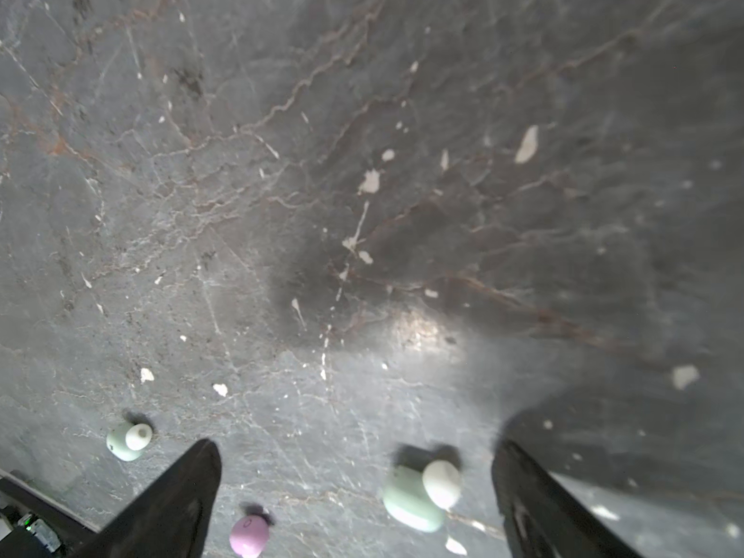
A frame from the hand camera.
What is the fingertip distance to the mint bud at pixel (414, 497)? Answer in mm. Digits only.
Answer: 34
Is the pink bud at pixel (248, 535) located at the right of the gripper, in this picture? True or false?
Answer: false
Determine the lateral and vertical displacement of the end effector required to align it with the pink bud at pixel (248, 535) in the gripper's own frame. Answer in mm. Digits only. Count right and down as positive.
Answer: (-54, 95)
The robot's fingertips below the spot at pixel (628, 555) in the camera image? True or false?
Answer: false
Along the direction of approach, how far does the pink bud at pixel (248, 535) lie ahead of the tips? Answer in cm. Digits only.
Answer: 2.7
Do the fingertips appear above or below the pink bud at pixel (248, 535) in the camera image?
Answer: above
